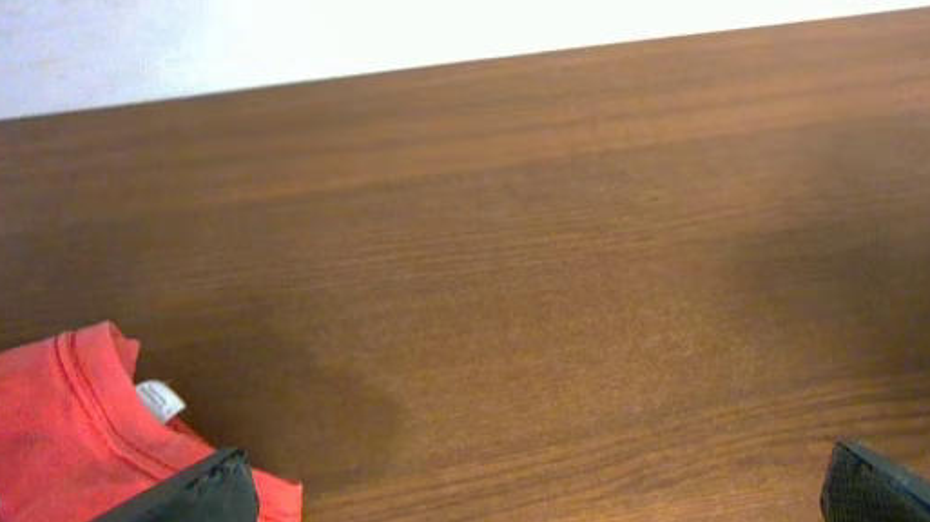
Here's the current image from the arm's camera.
The fingertips would draw even with the white label @ column 162, row 401 after a forward move of 168 millimetres.
Relative to the camera, the cloth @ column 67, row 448 sits at a depth of 280 millimetres.
Horizontally, the cloth is offset from the gripper to the left.
The lateral offset of the white label @ column 162, row 401 from the gripper fingertips is 195 millimetres left.
